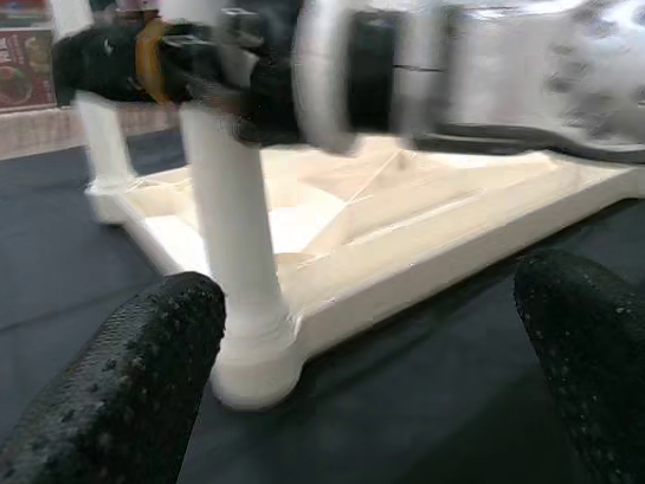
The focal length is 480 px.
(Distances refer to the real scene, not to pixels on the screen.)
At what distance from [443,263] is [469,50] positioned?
18.8cm

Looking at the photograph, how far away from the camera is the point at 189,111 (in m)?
0.20

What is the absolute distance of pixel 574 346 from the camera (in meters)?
0.08

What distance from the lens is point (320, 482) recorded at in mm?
214

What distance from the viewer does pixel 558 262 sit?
0.09 meters

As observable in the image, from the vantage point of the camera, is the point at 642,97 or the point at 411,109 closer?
the point at 642,97

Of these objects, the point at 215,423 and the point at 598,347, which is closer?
the point at 598,347

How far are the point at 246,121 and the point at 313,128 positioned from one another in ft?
0.09

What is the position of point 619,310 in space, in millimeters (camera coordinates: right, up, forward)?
(46, -11, 72)

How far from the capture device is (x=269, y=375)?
0.25 m

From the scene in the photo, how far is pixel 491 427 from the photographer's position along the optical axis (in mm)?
233

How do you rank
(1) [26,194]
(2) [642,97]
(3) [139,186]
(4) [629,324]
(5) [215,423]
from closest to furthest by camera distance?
(4) [629,324] < (2) [642,97] < (5) [215,423] < (3) [139,186] < (1) [26,194]

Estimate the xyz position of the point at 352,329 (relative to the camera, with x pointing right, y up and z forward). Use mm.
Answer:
(18, -54, 296)

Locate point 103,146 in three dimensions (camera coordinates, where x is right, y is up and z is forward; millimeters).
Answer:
(-208, 91, 462)

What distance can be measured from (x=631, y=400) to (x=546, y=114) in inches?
4.30

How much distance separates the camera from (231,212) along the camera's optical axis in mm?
220

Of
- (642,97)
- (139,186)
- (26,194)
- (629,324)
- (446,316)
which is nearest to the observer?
(629,324)

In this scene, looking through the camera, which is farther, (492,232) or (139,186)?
(139,186)

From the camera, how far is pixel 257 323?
0.807ft

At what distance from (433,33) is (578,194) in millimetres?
311

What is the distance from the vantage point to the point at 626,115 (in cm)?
14.1

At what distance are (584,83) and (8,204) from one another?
0.62m

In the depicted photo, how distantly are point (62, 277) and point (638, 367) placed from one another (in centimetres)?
42.5
